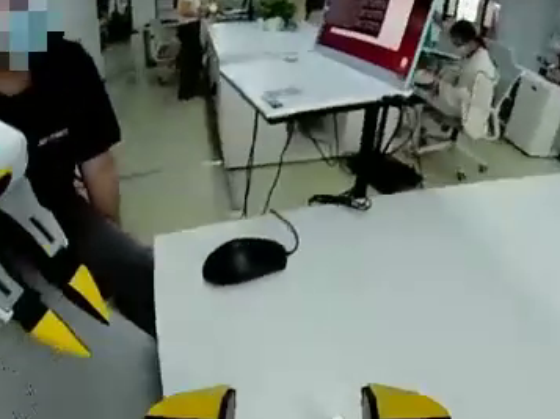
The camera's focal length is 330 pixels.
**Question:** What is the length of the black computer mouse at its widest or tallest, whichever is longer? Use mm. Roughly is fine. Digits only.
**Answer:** 111

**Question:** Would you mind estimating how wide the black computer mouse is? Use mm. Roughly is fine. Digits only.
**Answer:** 56

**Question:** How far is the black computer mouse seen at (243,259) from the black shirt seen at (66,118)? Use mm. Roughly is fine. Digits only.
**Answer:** 567

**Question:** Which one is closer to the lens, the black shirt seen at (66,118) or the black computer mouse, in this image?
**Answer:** black computer mouse

